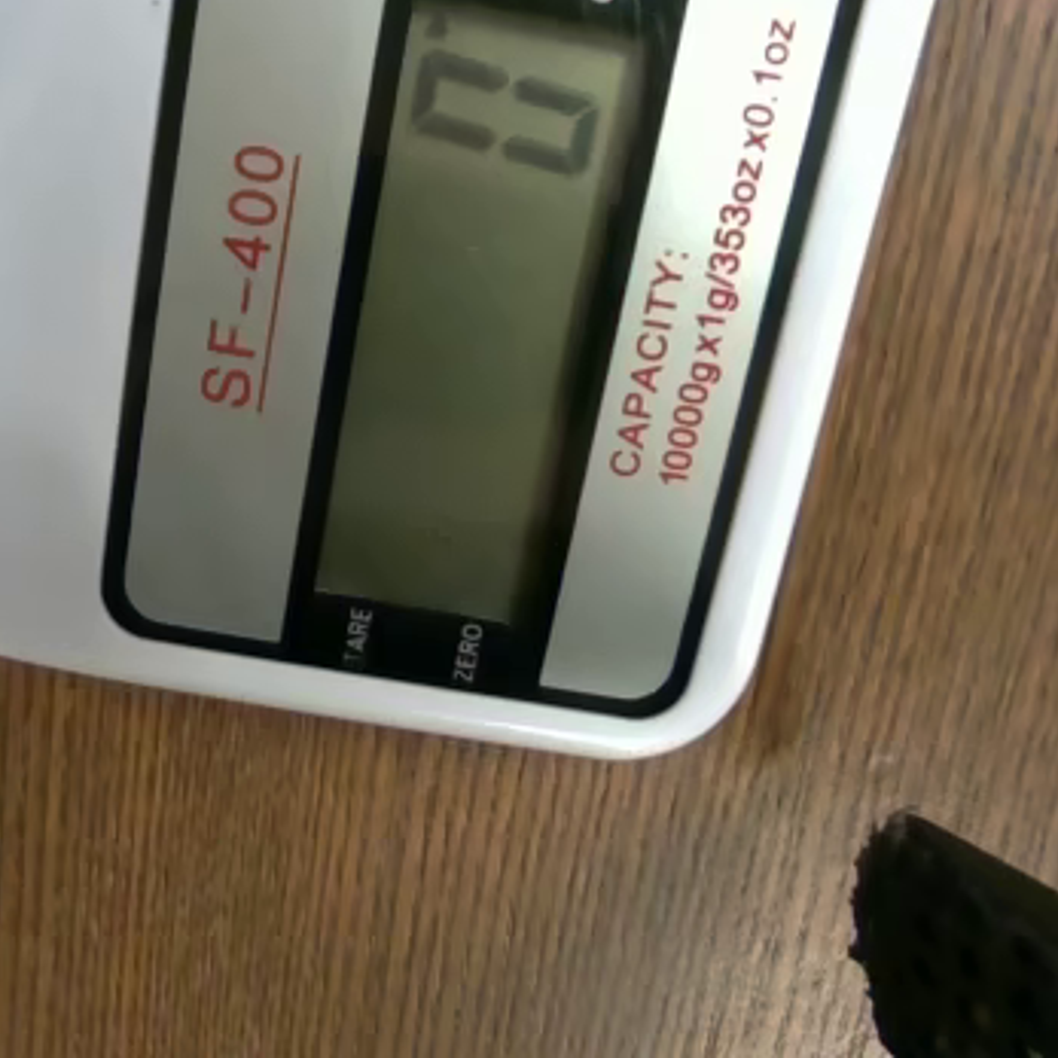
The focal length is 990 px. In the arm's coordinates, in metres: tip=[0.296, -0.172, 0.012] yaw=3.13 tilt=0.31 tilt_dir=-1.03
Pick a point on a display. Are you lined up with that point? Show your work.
Display: pixel (516, 83)
Spot straight below the gripper: (435, 765)
Offset right in the picture ≈ 0.008 m
Offset up in the picture ≈ 0.071 m
Picture right, in the arm's axes = (cos(yaw), sin(yaw)) = (cos(3.13), sin(3.13)) = (-1.000, 0.012)
Picture up, in the arm's axes = (-sin(yaw), cos(yaw)) = (-0.012, -1.000)
Move = offset right · picture right + offset up · picture up = 0.008 · (-1.000, 0.012) + 0.071 · (-0.012, -1.000) = (-0.009, -0.071) m
Goal = tip + move = (0.296, -0.172) + (-0.009, -0.071) = (0.287, -0.243) m
Distance to move = √((-0.009)² + (-0.071)²) = 0.072 m
Lined up (within 0.02 m)? 0.072 ≥ 0.02, so no
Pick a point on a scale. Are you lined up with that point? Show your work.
Scale: pixel (199, 327)
Spot straight below the gripper: (435, 765)
Offset right in the picture ≈ -0.019 m
Offset up in the picture ≈ 0.051 m
Picture right, in the arm's axes = (cos(yaw), sin(yaw)) = (cos(3.13), sin(3.13)) = (-1.000, 0.012)
Picture up, in the arm's axes = (-sin(yaw), cos(yaw)) = (-0.012, -1.000)
Move = offset right · picture right + offset up · picture up = -0.019 · (-1.000, 0.012) + 0.051 · (-0.012, -1.000) = (0.018, -0.051) m
Goal = tip + move = (0.296, -0.172) + (0.018, -0.051) = (0.314, -0.223) m
Distance to move = √(0.018² + (-0.051)²) = 0.054 m
Lined up (within 0.02 m)? 0.054 ≥ 0.02, so no
